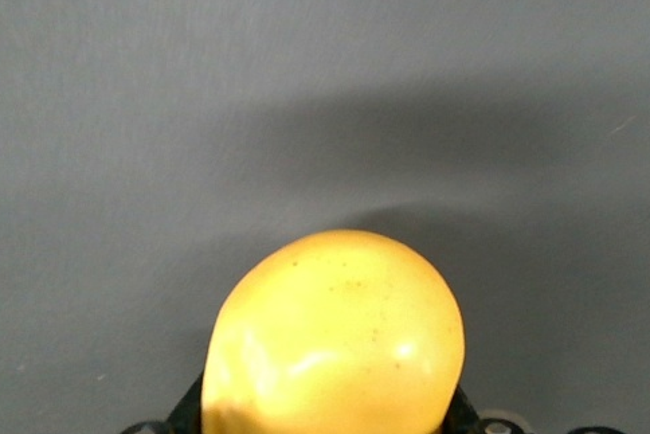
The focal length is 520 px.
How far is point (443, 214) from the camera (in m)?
0.17
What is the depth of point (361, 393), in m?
0.11
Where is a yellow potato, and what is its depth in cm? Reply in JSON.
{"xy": [336, 356], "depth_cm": 11.1}
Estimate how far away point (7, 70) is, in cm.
15.7
